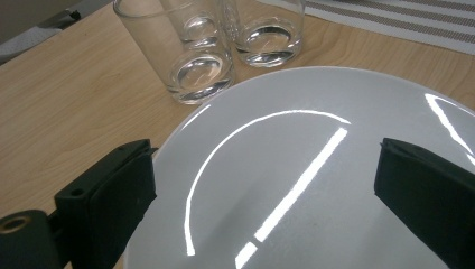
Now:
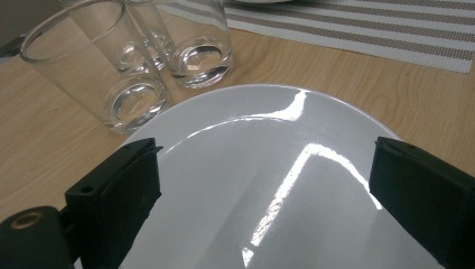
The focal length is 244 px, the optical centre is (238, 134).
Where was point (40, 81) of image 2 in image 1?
[102, 47]
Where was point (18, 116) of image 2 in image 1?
[82, 77]
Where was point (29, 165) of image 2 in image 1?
[94, 123]
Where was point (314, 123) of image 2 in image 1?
[397, 112]
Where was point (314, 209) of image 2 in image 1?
hidden
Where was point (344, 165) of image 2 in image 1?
hidden
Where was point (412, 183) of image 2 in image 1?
on the gripper
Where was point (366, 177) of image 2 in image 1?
hidden
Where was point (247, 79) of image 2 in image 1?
[316, 63]
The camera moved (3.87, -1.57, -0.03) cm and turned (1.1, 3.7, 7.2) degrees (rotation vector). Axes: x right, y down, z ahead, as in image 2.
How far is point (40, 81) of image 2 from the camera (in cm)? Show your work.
In image 1: (102, 47)
Lens distortion: small
Corrected for the turn = (102, 47) rotated by (-1.1, -3.7, -7.2) degrees = (71, 68)
Parallax in x = 71 − 40 = 31 px
Pixels from centre = 71 − 238 = -167 px
Depth = (focal length × move right − pixels from centre × move ahead) / parallax = (244 × 3.87 − (-167) × (-0.03)) / 31 = (944.28 − 5.01) / 31 = 939.27 / 31 = 30.3 cm
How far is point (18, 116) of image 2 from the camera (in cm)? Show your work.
In image 1: (82, 77)
Lens distortion: small
Corrected for the turn = (82, 77) rotated by (-1.1, -3.7, -7.2) degrees = (53, 101)
Parallax in x = 53 − 18 = 35 px
Pixels from centre = 53 − 238 = -185 px
Depth = (focal length × move right − pixels from centre × move ahead) / parallax = (244 × 3.87 − (-185) × (-0.03)) / 35 = (944.28 − 5.55) / 35 = 938.73 / 35 = 26.8 cm
